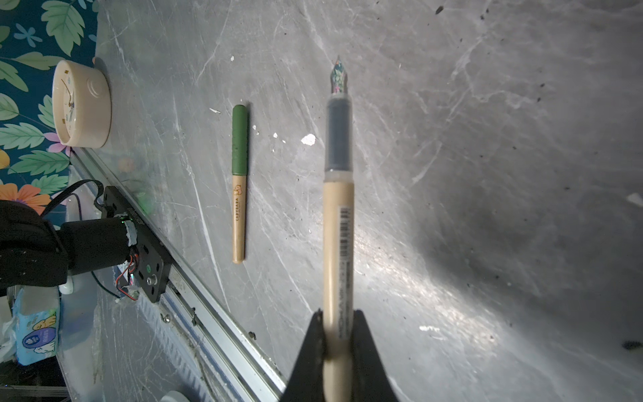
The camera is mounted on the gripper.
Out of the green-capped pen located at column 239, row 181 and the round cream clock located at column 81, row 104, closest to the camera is the green-capped pen.
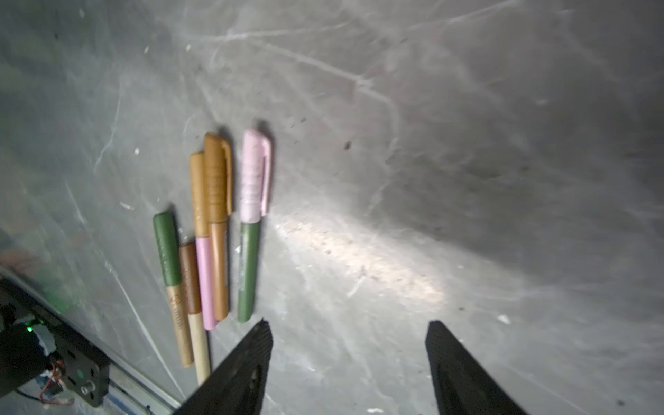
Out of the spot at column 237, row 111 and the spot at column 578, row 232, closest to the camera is the spot at column 578, row 232.
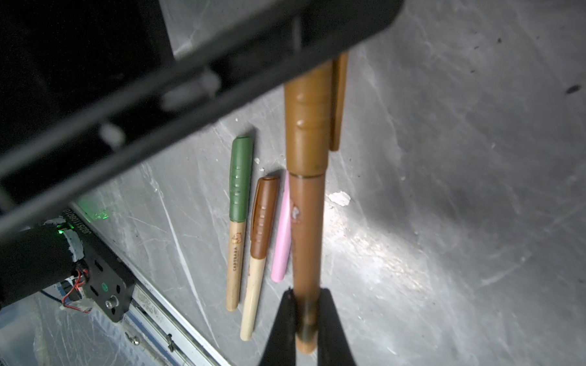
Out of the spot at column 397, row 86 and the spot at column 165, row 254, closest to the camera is the spot at column 397, row 86.
